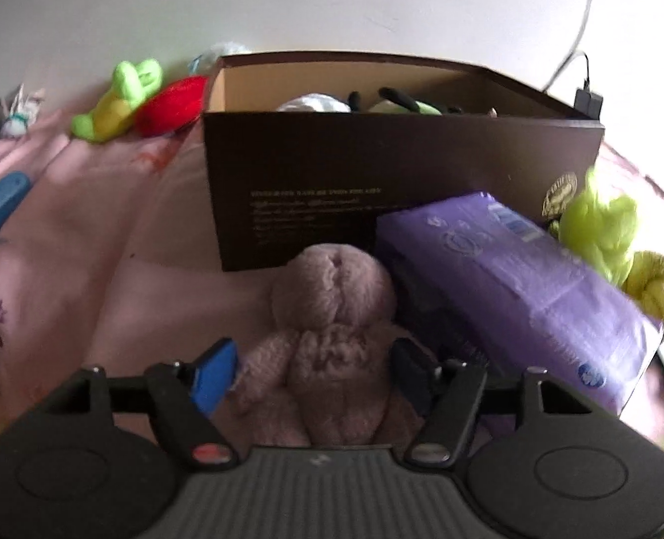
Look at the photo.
(1) Point to a purple plastic-wrapped pack, then give the depth in centimeters. Return JSON.
Solution: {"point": [519, 273], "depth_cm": 15.8}
(2) Report the depth value at point 20,317. Give it in centimeters. Return JSON.
Solution: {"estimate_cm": 21.4}
(3) In this picture, how far from the camera is point 182,57 (centimeters)? Return JSON.
Solution: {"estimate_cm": 52.3}
(4) Locate a lime-green plush toy and estimate the distance from the camera (centimeters). Return JSON.
Solution: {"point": [604, 223], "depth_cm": 16.5}
(5) what's the real distance point 201,180 to the green-and-yellow plush at 122,99
Give it in centimeters. Return JSON.
Solution: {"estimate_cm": 23.1}
